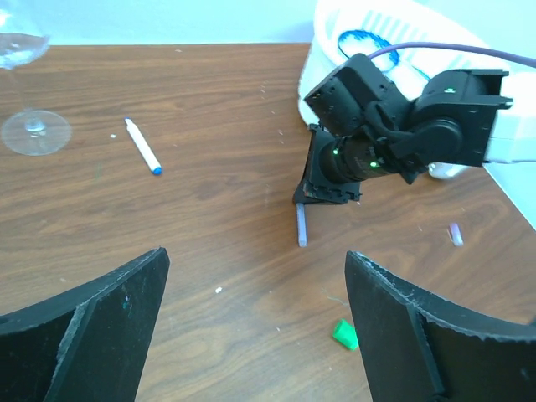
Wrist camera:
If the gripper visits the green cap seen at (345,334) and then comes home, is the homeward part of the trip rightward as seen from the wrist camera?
no
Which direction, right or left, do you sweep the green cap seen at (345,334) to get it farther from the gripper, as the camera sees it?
right
